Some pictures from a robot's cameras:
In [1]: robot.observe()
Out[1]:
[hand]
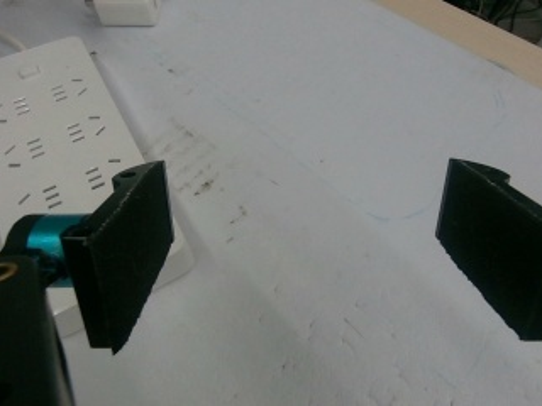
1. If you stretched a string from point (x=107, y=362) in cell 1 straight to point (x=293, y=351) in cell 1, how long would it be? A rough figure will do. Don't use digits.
Four inches
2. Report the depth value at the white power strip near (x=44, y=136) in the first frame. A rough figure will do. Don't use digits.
Nine inches
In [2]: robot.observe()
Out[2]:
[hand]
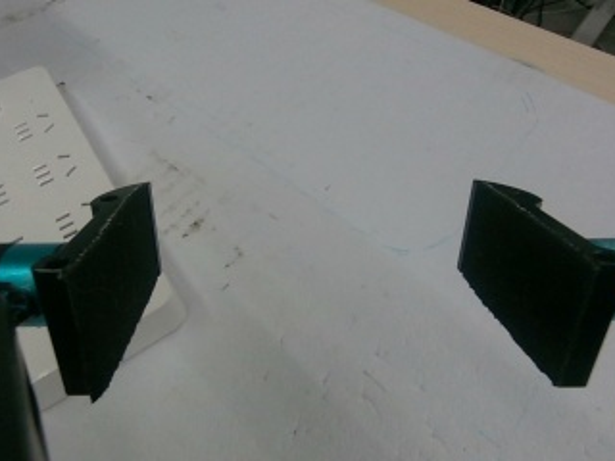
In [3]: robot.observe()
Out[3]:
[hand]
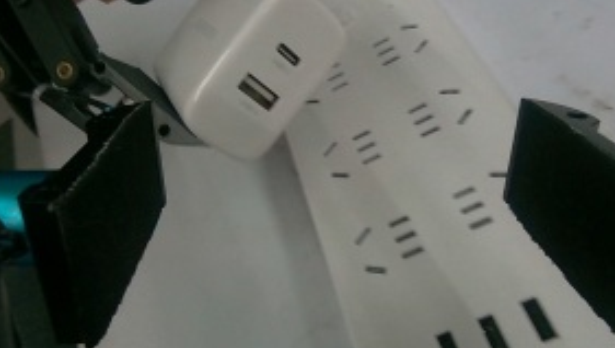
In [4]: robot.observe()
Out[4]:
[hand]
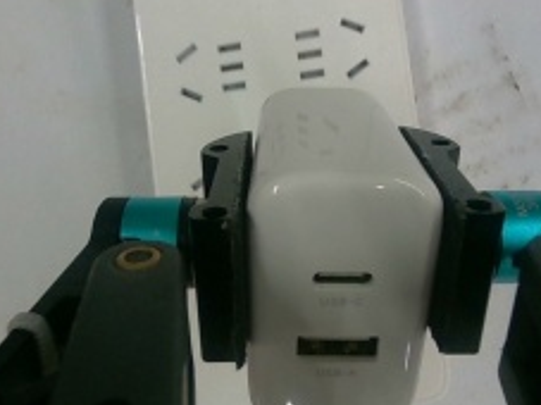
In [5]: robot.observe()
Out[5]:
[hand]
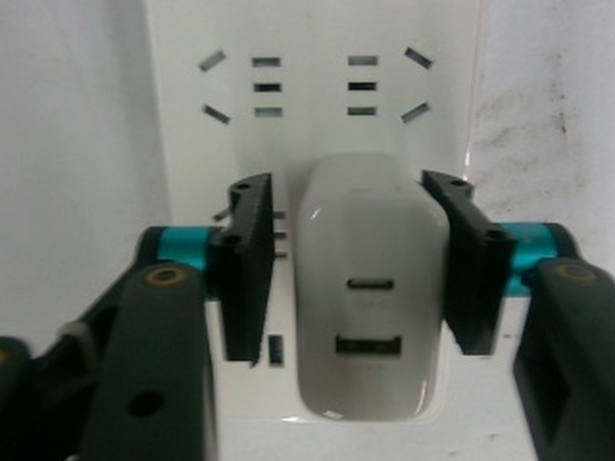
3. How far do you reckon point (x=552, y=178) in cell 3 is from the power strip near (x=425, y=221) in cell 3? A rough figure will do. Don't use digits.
Three inches
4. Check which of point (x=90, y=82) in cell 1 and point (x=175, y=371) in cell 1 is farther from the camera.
Point (x=90, y=82) in cell 1
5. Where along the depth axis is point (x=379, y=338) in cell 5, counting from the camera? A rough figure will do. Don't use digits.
Four inches
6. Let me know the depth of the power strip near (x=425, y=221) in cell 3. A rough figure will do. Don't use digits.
Seven inches
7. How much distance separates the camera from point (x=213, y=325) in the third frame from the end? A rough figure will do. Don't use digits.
Nine inches
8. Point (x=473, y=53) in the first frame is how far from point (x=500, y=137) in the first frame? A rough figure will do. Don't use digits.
Four inches
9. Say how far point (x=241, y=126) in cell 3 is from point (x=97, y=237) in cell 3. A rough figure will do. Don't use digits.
Two inches
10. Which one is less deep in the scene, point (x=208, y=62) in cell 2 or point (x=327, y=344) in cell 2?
Point (x=327, y=344) in cell 2
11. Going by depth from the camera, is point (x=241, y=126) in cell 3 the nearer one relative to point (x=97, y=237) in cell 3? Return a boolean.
False
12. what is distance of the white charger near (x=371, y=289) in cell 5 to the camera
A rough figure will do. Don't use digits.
Three inches
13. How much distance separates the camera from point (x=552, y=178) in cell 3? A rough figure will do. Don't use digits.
Four inches
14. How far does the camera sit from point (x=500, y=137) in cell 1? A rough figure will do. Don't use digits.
Eleven inches
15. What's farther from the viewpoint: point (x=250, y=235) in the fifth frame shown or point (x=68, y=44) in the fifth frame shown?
Point (x=68, y=44) in the fifth frame shown
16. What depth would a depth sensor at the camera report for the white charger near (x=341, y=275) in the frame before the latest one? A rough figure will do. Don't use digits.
Three inches
